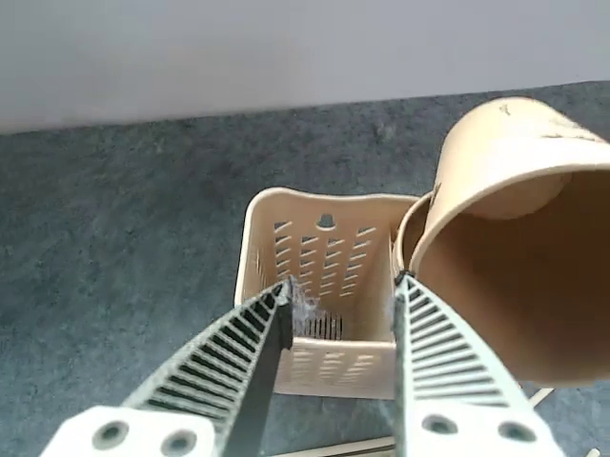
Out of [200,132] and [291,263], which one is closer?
[291,263]

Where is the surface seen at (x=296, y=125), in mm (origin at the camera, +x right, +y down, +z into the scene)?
(-8, -104, 438)

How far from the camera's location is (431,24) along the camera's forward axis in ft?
1.249

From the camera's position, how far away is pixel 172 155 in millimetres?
417

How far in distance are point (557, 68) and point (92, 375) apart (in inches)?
20.45

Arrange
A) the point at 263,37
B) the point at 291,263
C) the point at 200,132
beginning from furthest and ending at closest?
the point at 200,132, the point at 263,37, the point at 291,263

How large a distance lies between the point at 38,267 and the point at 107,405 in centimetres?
13.3

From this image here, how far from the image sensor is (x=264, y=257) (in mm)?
251

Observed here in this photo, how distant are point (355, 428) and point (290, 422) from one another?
0.047 meters

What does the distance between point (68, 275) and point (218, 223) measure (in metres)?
0.130

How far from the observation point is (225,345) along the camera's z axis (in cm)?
10.6

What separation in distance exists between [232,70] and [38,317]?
0.870 feet

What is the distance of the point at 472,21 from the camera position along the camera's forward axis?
384mm

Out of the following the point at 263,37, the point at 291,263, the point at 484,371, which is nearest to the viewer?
the point at 484,371

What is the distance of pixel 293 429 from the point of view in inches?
12.16

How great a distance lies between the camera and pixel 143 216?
38.6 centimetres

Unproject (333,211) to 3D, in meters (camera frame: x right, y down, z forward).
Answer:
(0.015, -0.008, 0.222)

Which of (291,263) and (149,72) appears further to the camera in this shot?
(149,72)

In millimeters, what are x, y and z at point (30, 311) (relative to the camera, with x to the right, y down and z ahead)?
(-217, 67, 344)

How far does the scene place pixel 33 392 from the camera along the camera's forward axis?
31.5 cm

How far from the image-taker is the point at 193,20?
1.135ft

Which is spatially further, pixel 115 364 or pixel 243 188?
pixel 243 188

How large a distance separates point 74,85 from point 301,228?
284 millimetres
